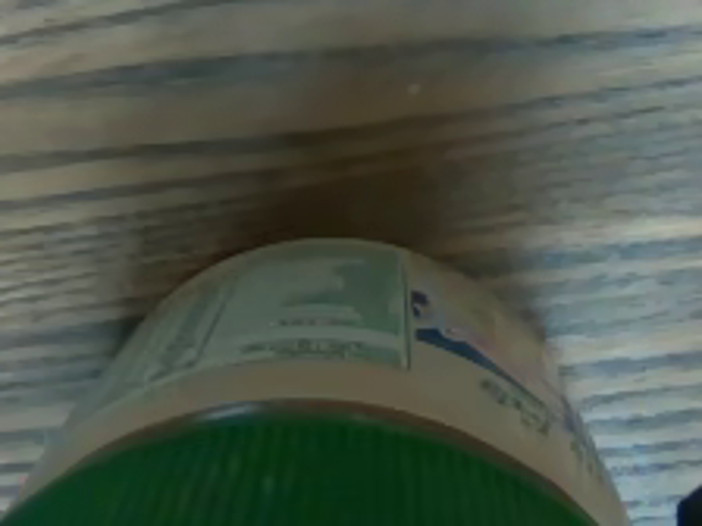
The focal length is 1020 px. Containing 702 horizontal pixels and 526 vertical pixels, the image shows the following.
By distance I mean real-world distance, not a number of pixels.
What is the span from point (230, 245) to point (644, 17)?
6.4cm

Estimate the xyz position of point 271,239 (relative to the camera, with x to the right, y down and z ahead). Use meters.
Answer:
(-0.011, -0.003, 0.141)

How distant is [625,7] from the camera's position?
0.432ft

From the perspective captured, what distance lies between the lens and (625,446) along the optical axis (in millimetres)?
148

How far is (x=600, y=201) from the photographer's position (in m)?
0.139

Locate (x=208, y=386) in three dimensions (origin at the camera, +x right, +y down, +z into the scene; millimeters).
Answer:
(-12, 10, 86)

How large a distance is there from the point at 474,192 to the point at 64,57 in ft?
0.192

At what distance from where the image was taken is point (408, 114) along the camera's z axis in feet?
0.446

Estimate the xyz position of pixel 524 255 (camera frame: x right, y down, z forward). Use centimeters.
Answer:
(2.4, -0.1, 14.1)

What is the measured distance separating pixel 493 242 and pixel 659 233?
23 mm

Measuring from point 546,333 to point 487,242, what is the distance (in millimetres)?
16

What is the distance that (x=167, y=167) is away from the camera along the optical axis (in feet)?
0.455

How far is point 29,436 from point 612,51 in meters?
0.098

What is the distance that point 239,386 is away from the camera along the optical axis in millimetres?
85

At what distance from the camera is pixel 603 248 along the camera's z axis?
0.461 ft

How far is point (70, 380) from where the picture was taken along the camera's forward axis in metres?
0.147

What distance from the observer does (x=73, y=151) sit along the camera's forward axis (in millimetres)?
138

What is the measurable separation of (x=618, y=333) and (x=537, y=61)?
0.040m
